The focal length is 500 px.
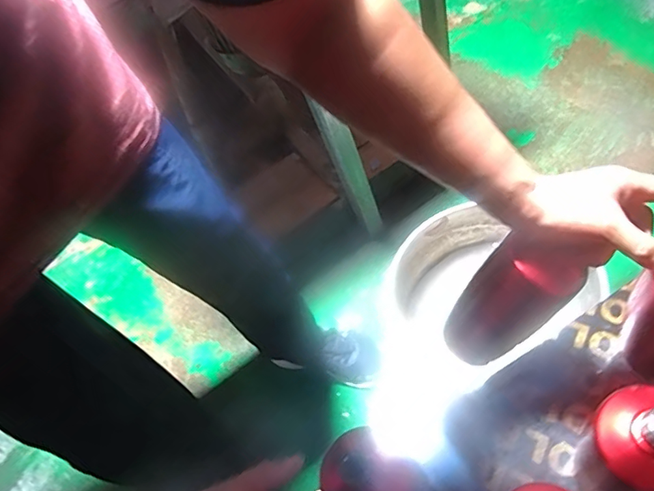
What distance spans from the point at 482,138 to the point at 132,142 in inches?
13.44

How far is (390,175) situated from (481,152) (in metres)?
0.805

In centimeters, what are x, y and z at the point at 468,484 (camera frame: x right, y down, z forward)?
(15.4, 26.0, 51.7)

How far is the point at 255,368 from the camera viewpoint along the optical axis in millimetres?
1042

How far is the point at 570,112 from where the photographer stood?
46.87 inches

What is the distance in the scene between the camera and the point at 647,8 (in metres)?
1.297

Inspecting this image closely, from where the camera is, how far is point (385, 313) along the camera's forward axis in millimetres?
1036

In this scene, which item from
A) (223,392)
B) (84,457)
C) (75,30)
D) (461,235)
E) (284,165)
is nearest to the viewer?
(75,30)

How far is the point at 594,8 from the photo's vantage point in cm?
136.9

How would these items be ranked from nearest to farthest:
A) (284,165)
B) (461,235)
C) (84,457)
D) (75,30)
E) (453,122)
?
(453,122)
(75,30)
(84,457)
(461,235)
(284,165)

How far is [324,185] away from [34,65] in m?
0.852

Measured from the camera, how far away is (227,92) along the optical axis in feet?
5.370

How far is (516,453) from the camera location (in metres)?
0.517

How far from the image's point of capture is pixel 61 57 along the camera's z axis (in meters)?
0.455

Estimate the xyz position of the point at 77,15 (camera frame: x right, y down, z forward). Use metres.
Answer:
(-0.218, -0.202, 0.483)

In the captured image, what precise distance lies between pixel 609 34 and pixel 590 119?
321 millimetres

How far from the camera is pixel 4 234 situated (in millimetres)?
462

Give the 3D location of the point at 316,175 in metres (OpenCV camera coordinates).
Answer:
(-0.021, -0.171, 1.270)

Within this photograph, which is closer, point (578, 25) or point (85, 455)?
point (85, 455)

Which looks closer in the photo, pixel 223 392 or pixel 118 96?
pixel 118 96

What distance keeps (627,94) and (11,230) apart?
126.2 cm

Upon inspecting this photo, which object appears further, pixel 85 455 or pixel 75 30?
pixel 85 455

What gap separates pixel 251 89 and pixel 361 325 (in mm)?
692
